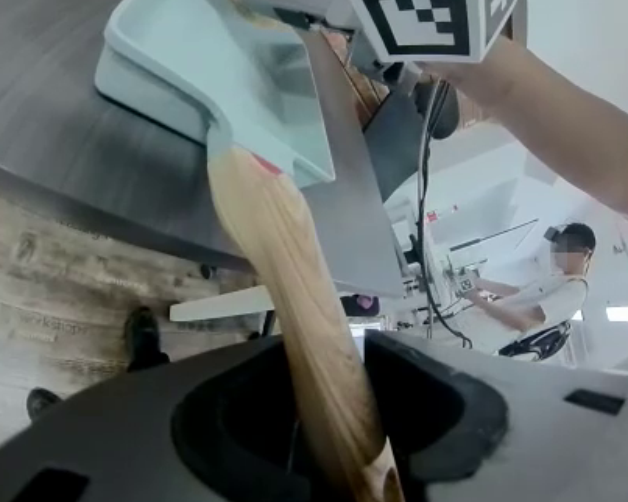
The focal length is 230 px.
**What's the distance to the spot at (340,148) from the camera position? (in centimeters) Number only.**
34.0

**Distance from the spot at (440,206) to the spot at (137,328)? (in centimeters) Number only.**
167.5

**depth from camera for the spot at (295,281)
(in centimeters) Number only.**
8.7

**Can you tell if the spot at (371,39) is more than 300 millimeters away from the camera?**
No.

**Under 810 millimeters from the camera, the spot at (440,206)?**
No.

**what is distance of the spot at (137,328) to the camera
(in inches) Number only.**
23.2

